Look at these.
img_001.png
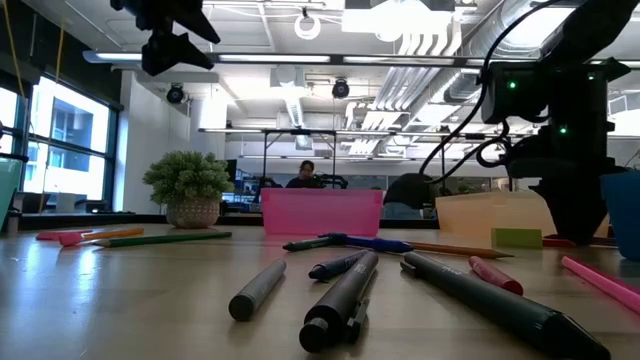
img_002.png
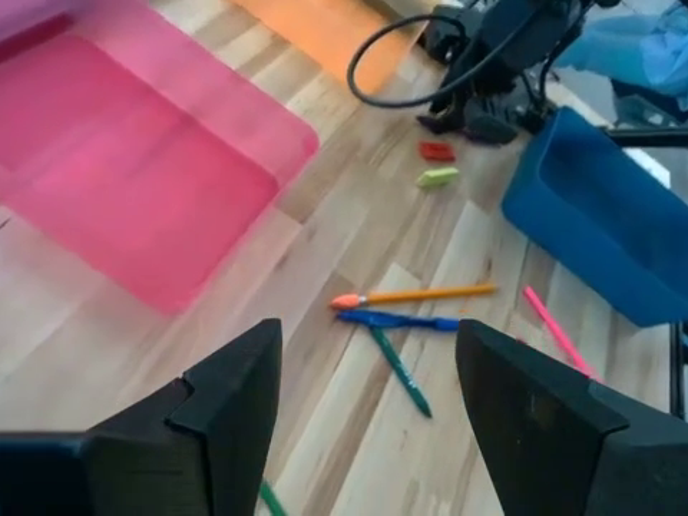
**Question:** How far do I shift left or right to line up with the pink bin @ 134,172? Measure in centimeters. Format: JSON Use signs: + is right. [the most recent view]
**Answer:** {"right_cm": -17.5}

